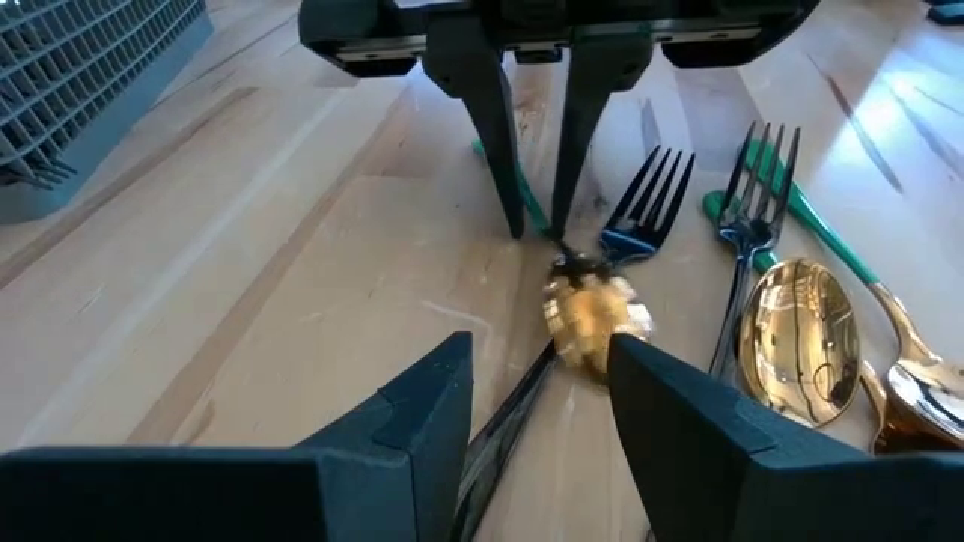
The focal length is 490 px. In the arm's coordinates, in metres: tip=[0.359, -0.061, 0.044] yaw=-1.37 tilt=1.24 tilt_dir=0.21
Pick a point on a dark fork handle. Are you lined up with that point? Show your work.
Dark fork handle: pixel (505, 429)
Going straight down, the gripper lands at: (524, 467)
Offset right in the picture: about -0.005 m
Offset up in the picture: about 0.012 m
Picture right, in the arm's axes = (cos(yaw), sin(yaw)) = (cos(-1.37), sin(-1.37)) = (0.199, -0.980)
Picture up, in the arm's axes = (-sin(yaw), cos(yaw)) = (0.980, 0.199)
Move = offset right * picture right + offset up * picture up = -0.005 * (0.199, -0.980) + 0.012 * (0.980, 0.199) = (0.011, 0.007) m
New position = tip + move = (0.359, -0.061) + (0.011, 0.007) = (0.370, -0.054) m
Distance to move = sqrt(0.011^2 + 0.007^2) = 0.013 m
Lined up (within 0.02 m)? 0.013 < 0.02, so yes
